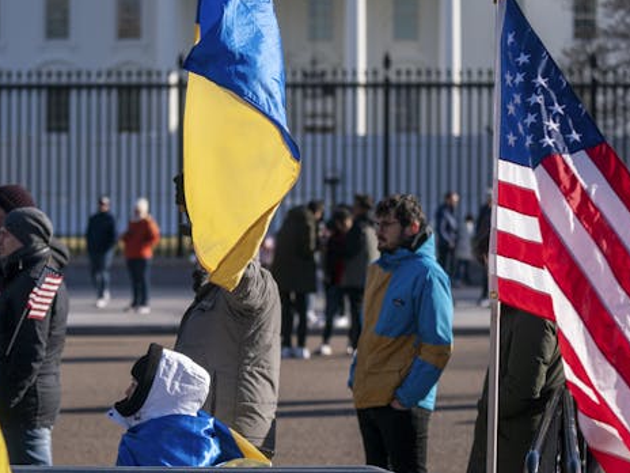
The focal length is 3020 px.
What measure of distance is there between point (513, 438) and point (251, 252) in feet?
7.17

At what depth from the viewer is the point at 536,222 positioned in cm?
891

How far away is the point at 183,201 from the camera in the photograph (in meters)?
11.9

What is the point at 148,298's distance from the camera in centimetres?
4211

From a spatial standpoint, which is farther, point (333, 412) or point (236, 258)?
point (333, 412)

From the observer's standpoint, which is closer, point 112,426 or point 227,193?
point 227,193

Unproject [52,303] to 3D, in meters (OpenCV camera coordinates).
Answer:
(-1.15, 0.29, 13.17)

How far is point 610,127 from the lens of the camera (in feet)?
229

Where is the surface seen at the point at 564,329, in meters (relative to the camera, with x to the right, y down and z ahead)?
(0.71, 0.27, 8.65)

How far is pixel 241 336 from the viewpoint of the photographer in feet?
39.4

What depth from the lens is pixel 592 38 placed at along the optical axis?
79.6m

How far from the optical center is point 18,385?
41.7ft

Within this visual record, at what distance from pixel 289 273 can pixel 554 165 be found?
21.7 meters

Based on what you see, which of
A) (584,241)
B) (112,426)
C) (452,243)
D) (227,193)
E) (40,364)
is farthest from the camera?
(452,243)

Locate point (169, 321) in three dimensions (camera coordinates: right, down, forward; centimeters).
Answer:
(-178, 103, 3670)

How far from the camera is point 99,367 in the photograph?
28.6 metres

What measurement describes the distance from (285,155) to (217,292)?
1.88 meters

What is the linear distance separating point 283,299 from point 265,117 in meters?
19.4

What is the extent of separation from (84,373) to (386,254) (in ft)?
45.6

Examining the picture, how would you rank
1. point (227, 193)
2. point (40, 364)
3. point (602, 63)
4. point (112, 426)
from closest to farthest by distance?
point (227, 193) < point (40, 364) < point (112, 426) < point (602, 63)

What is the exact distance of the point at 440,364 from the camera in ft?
43.8

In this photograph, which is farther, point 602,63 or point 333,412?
point 602,63

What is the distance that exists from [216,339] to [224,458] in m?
2.04
